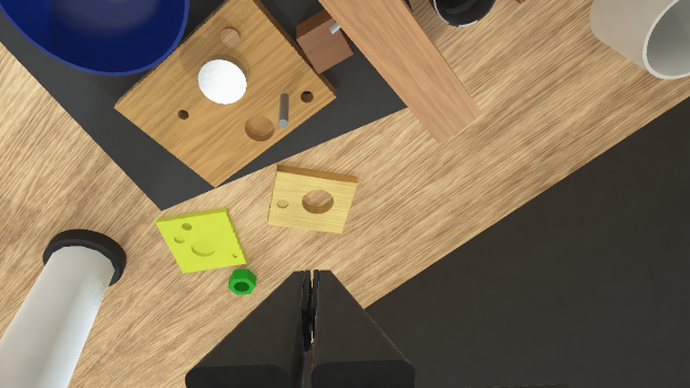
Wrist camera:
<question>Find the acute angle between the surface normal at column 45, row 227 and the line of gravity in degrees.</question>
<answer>0</answer>
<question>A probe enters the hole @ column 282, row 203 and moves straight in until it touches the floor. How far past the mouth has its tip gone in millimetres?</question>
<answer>3</answer>
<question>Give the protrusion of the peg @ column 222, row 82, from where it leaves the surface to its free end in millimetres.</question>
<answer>13</answer>
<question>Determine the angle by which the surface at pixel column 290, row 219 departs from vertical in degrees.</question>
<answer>90</answer>
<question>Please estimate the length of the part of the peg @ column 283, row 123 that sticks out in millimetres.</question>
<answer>52</answer>
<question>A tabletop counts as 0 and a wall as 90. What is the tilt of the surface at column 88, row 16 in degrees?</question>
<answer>42</answer>
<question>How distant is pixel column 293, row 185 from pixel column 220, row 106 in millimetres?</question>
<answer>122</answer>
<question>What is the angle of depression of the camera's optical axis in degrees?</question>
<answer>51</answer>
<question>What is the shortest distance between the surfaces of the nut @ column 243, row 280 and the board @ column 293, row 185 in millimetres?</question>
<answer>97</answer>
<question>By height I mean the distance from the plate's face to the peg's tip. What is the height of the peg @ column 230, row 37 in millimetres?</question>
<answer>7</answer>
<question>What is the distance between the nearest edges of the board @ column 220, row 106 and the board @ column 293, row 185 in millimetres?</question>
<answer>29</answer>
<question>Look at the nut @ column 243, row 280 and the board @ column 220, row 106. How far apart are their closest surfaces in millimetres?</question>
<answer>153</answer>
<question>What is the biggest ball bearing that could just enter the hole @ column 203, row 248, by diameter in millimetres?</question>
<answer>29</answer>
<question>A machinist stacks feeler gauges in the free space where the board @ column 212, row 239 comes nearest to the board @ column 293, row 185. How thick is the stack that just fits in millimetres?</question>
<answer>44</answer>
